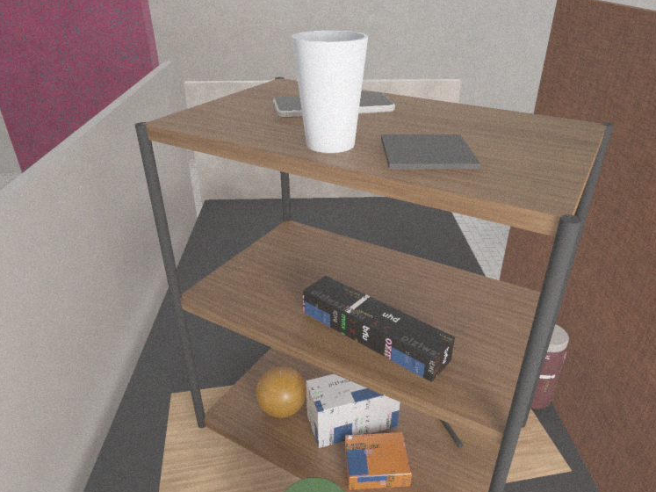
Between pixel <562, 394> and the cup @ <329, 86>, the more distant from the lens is pixel <562, 394>.
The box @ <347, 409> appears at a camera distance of 73.3 cm.
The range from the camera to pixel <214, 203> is 152.4 cm.
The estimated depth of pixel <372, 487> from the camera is 69.8 cm.
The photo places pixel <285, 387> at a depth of 77.2 cm.
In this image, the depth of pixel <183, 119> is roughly 57.5 cm.
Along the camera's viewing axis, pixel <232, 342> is 98.9 cm out.
